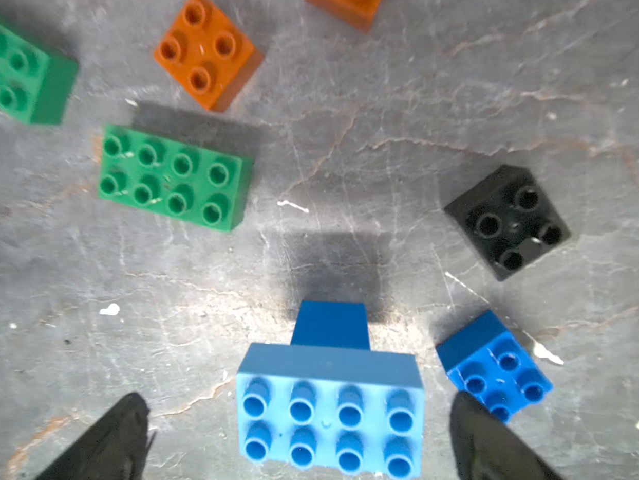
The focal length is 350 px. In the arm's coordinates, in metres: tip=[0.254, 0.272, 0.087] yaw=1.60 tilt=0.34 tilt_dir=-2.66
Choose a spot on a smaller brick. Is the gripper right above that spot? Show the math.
Smaller brick: pixel (329, 326)
Spot straight below the gripper: (323, 300)
Error right in the image ~ 0.004 m
Error up in the image ~ -0.005 m
Image right, in the arm's axes = (cos(yaw), sin(yaw)) = (cos(1.60), sin(1.60)) = (-0.029, 1.000)
Image up, in the arm's axes = (-sin(yaw), cos(yaw)) = (-1.000, -0.029)
Move = error right * image right + error up * image up = 0.004 * (-0.029, 1.000) + (-0.005) * (-1.000, -0.029) = (0.005, 0.004) m
Goal = tip + move = (0.254, 0.272) + (0.005, 0.004) = (0.259, 0.276) m
Length of the move = sqrt(0.005**2 + 0.004**2) = 0.006 m
Lined up (within 0.02 m)? 0.006 < 0.02, so yes
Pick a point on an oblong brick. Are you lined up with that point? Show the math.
Oblong brick: pixel (327, 416)
Spot straight below the gripper: (323, 300)
Error right in the image ~ 0.006 m
Error up in the image ~ -0.021 m
Image right, in the arm's axes = (cos(yaw), sin(yaw)) = (cos(1.60), sin(1.60)) = (-0.029, 1.000)
Image up, in the arm's axes = (-sin(yaw), cos(yaw)) = (-1.000, -0.029)
Move = error right * image right + error up * image up = 0.006 * (-0.029, 1.000) + (-0.021) * (-1.000, -0.029) = (0.021, 0.007) m
Goal = tip + move = (0.254, 0.272) + (0.021, 0.007) = (0.275, 0.279) m
Length of the move = sqrt(0.021**2 + 0.007**2) = 0.022 m
Lined up (within 0.02 m)? 0.022 >= 0.02, so no
